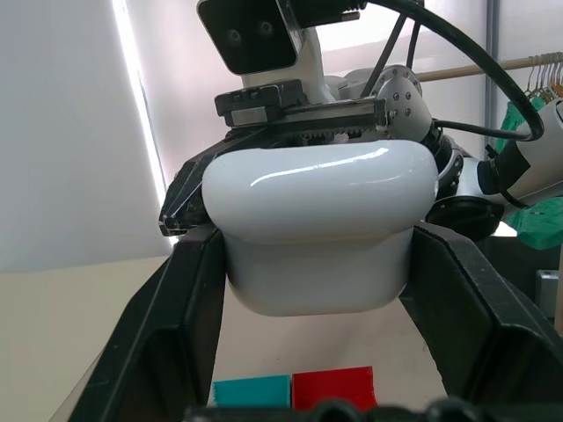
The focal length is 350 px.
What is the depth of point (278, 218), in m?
0.077
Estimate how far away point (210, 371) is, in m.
0.076
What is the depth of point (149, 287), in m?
0.068
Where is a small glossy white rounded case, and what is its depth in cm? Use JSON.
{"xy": [315, 221], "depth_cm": 7.7}
